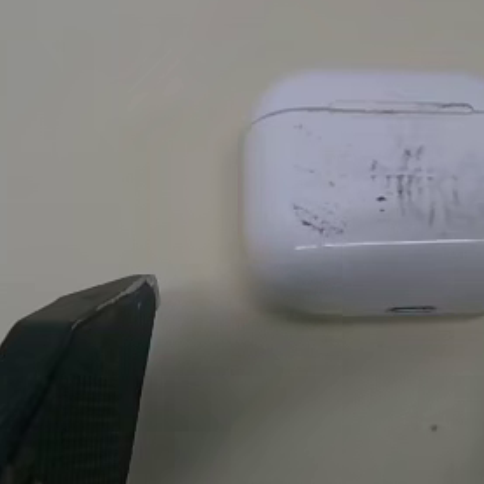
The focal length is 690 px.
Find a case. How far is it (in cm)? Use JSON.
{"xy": [397, 194], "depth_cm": 10.0}
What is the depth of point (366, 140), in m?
0.103
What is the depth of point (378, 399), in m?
0.106
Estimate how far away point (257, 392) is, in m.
0.104
